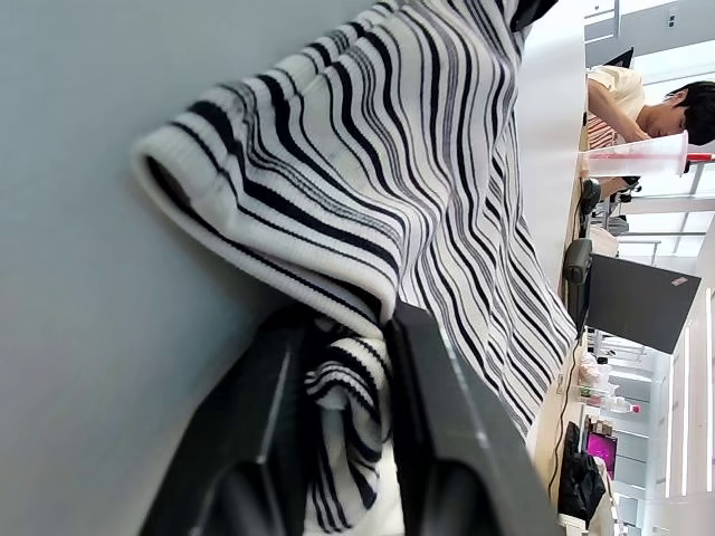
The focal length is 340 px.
- Please report the distance between the lens and point <39, 382>.
- The distance from the camera to point <39, 382> is 5.8 centimetres.
- Would point <486, 106> be farther from the viewpoint than point <396, 374>? Yes or no?
- Yes.
- Find the depth of point <355, 296>.
- The distance from the camera to point <355, 296> comes out to 7.3 centimetres.
- how far away is point <484, 337> from the camera in this shot
- The distance between the lens and point <484, 337> is 16.1 centimetres.
- need distance point <22, 190> to point <355, 296>
- The straight-line distance between point <22, 190> and point <355, 296> is 6.0 centimetres.
